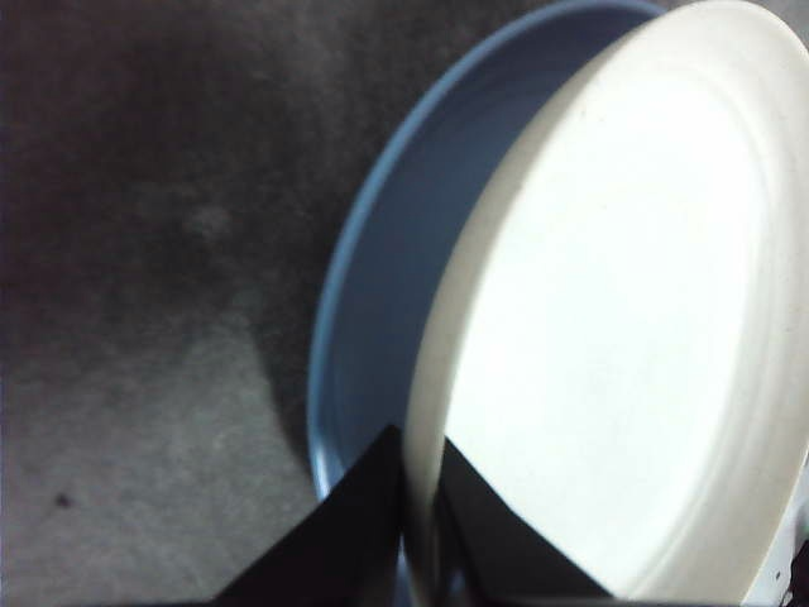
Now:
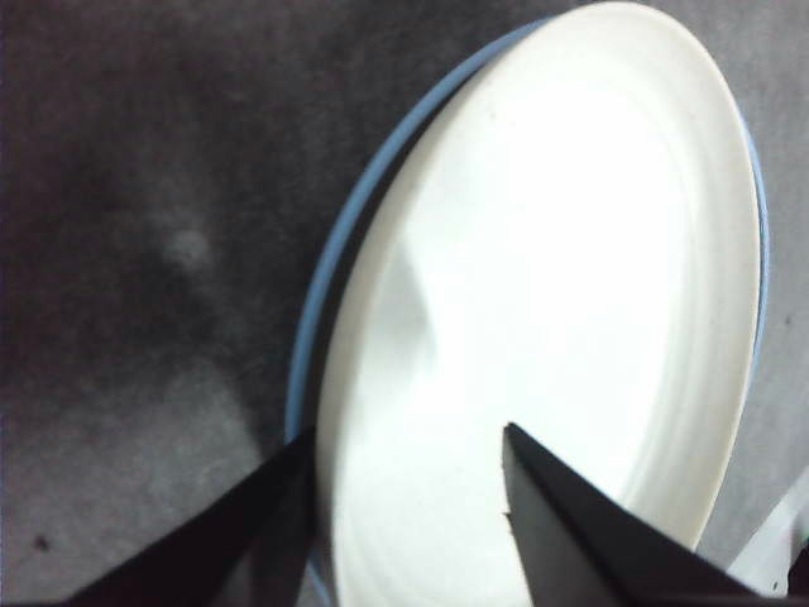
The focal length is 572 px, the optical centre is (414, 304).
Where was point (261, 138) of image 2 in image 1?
[280, 115]
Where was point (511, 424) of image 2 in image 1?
moved
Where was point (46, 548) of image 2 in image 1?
[66, 505]
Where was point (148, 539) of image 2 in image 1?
[164, 501]
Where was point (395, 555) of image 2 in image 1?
hidden
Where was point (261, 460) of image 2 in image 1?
[274, 430]
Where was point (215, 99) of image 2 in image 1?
[238, 76]
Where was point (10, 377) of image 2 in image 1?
[38, 338]
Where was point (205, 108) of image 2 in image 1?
[228, 84]
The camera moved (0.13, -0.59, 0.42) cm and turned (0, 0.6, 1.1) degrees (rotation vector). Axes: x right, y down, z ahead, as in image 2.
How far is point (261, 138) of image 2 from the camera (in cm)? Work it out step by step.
Same point in image 1: (280, 115)
Lens distortion: small
Without the rotation = (280, 115) rotated by (0, -0.6, -1.1) degrees = (270, 117)
Disparity in y = 117 - 138 = -21 px
Pixels from centre = 117 - 304 = -187 px
Depth = (focal length * move down - pixels from centre * move ahead) / disparity = (572 * (-0.59) - (-187) * 0.42) / (-21) = (-337.48 - (-78.54)) / (-21) = -258.94 / (-21) = 12.3 cm
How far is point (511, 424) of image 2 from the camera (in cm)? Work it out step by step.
Same point in image 1: it moved, so can't triangulate
Depth by eye: about 12.1 cm
